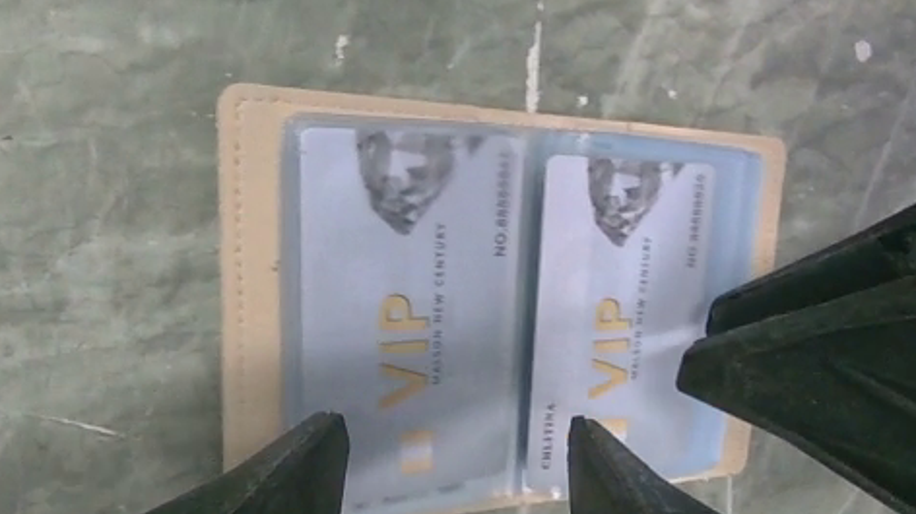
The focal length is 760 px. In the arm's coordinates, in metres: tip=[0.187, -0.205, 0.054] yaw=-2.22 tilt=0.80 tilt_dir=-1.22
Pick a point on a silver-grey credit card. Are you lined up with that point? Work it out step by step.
Silver-grey credit card: pixel (406, 348)
Where the gripper would land if lowered straight down: (403, 382)
Offset right in the picture ≈ 0.001 m
Offset up in the picture ≈ 0.008 m
Picture right, in the arm's axes = (cos(yaw), sin(yaw)) = (cos(-2.22), sin(-2.22)) = (-0.605, -0.797)
Picture up, in the arm's axes = (-sin(yaw), cos(yaw)) = (0.797, -0.605)
Move = offset right · picture right + offset up · picture up = 0.001 · (-0.605, -0.797) + 0.008 · (0.797, -0.605) = (0.006, -0.006) m
Target = tip + move = (0.187, -0.205) + (0.006, -0.006) = (0.193, -0.211) m
Distance to move = √(0.006² + (-0.006)²) = 0.008 m
Lined up (within 0.02 m)? 0.008 < 0.02, so yes
